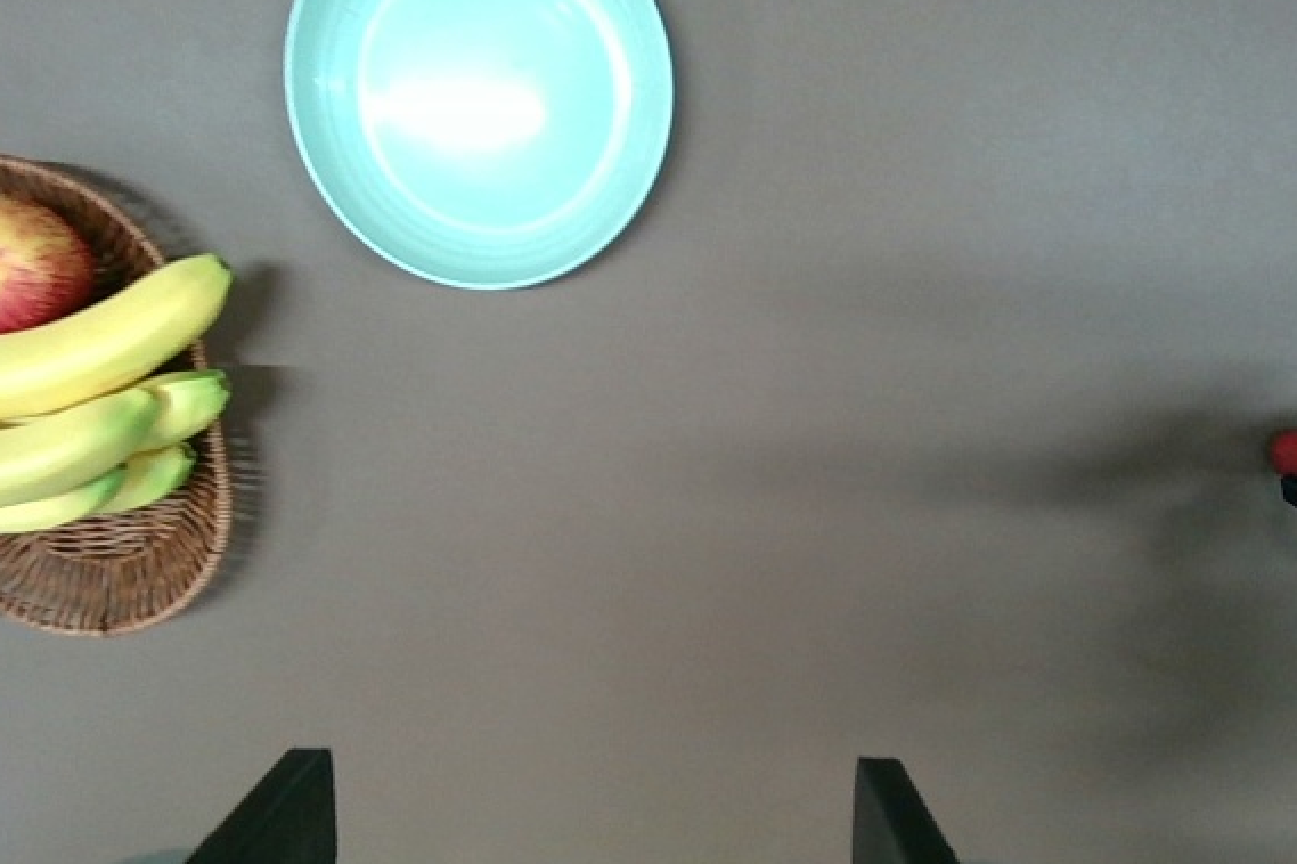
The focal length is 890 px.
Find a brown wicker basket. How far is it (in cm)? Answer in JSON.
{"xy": [105, 575], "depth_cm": 54.6}
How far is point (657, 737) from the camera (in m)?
0.596
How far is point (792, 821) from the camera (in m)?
0.616
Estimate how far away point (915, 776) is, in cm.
60.5
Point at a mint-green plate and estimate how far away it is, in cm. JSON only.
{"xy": [479, 85], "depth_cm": 46.6}
